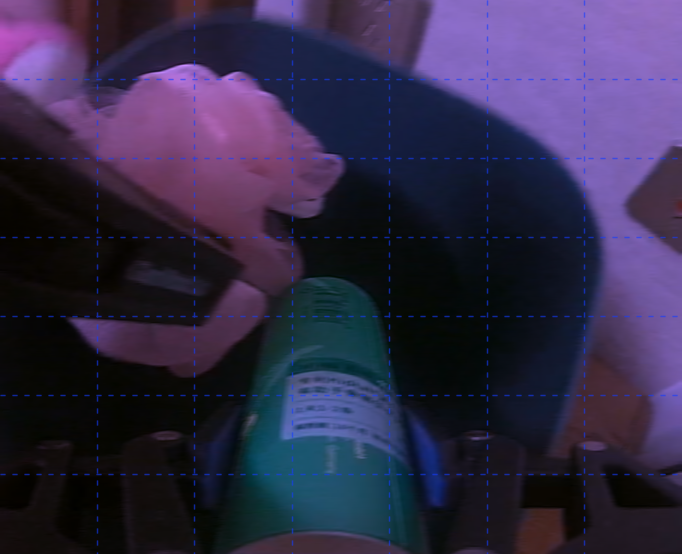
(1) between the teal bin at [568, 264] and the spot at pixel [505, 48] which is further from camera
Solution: the spot at pixel [505, 48]
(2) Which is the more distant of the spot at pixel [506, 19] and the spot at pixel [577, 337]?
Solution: the spot at pixel [506, 19]
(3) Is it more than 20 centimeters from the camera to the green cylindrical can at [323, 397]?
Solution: no
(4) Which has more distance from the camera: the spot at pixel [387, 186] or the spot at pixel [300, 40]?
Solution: the spot at pixel [387, 186]
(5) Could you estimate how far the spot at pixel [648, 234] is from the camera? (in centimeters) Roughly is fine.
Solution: 38 centimeters
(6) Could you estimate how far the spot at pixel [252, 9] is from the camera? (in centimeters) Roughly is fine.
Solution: 34 centimeters
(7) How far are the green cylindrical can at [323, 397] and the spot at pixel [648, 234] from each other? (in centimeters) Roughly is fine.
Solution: 38 centimeters
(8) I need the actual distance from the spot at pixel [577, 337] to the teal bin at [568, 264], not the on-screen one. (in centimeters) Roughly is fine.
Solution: 5 centimeters
